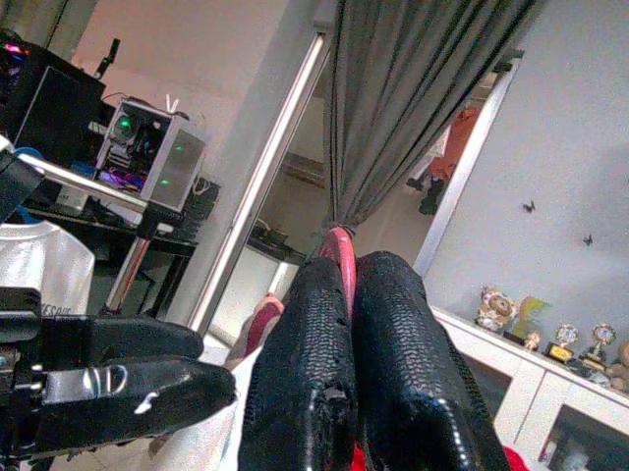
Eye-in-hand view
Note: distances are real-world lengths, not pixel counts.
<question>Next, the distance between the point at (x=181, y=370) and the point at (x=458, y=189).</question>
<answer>Around 162 cm.</answer>
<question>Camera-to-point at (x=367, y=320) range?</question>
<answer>Around 7 cm.</answer>
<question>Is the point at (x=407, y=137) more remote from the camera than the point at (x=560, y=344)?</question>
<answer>Yes.</answer>
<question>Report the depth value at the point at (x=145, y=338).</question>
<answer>Around 19 cm.</answer>
